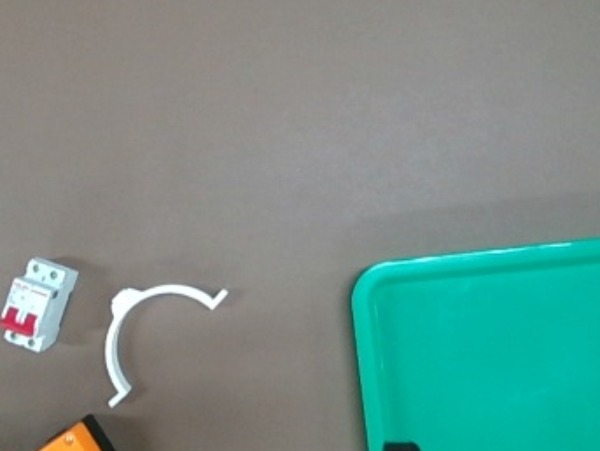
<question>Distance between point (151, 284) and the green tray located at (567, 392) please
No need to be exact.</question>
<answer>Straight line: 39 centimeters.</answer>
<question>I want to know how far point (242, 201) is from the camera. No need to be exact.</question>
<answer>Estimated at 64 centimeters.</answer>
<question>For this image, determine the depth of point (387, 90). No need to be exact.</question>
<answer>64 centimeters, roughly.</answer>
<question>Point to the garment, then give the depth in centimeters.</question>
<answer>I don't see the garment anywhere in the frame.</answer>
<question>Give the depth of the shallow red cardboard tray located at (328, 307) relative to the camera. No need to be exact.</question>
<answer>No shallow red cardboard tray in view, so I can't say.</answer>
